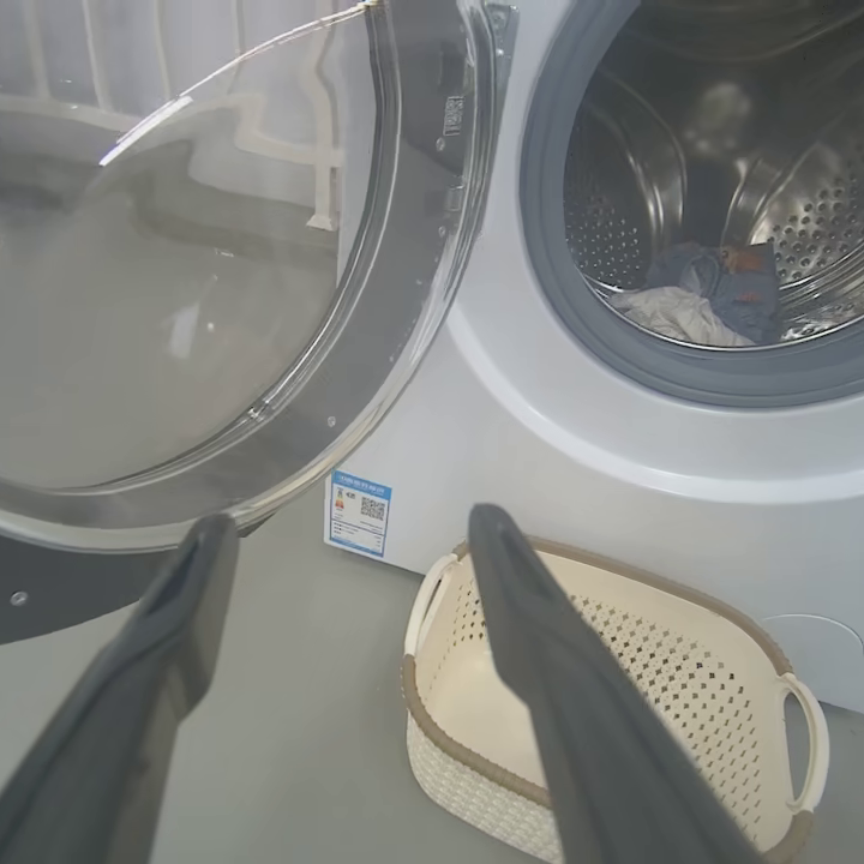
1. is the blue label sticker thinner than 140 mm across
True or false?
True
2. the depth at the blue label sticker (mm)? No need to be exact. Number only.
603
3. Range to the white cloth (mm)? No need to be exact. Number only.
555
